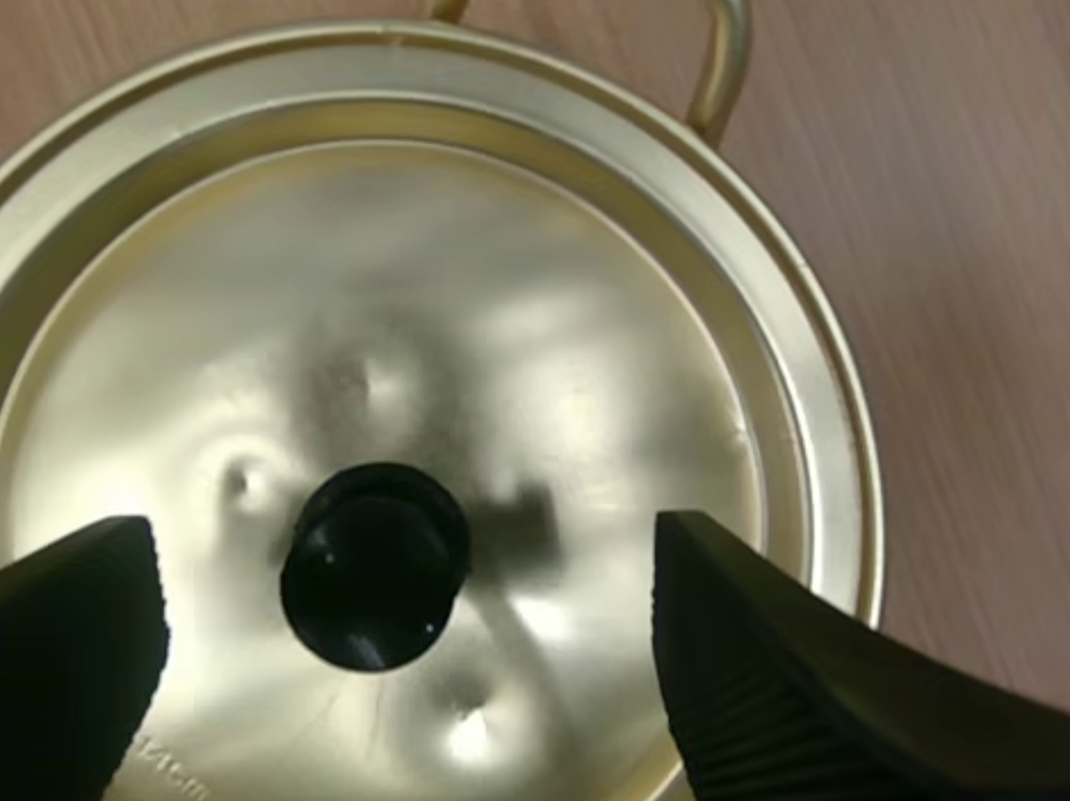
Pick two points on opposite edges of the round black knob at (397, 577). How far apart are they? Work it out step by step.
True size ≈ 2.5 cm
Edges: (292, 531), (455, 602)
Apparent size = √((455 − 292)² + (602 − 531)²) = 178 px
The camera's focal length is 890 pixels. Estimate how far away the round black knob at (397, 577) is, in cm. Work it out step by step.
Distance = focal length × true size ÷ apparent size = 890 × 2.5 ÷ 178 = 12.5 cm
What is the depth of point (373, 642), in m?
0.12
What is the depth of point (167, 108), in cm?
14.8
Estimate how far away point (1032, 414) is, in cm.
22.3
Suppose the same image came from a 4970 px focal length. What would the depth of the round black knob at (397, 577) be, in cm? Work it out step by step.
Distance = focal length × true size ÷ apparent size = 4970 × 2.5 ÷ 178 = 69.8 cm
